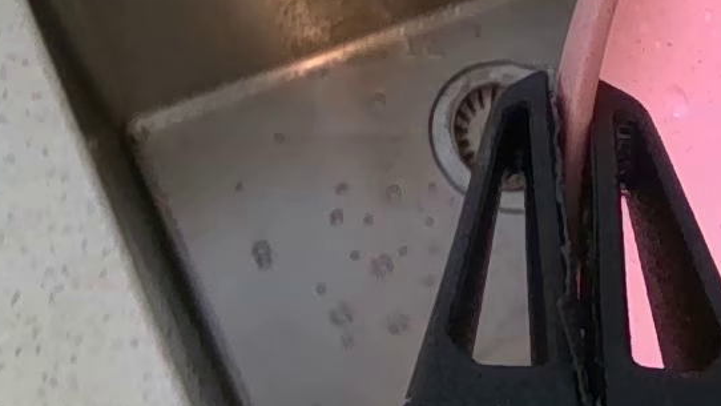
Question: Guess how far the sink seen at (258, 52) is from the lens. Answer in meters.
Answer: Roughly 0.572 m

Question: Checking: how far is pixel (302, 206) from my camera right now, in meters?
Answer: Roughly 0.569 m

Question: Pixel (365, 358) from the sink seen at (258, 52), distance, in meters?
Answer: Roughly 0.206 m

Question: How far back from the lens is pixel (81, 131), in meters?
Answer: Roughly 0.351 m

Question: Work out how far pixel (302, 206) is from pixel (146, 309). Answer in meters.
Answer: Roughly 0.249 m

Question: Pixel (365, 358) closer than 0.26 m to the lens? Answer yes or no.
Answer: No

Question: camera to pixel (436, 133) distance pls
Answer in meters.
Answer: Roughly 0.595 m

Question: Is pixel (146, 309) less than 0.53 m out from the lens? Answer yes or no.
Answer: Yes

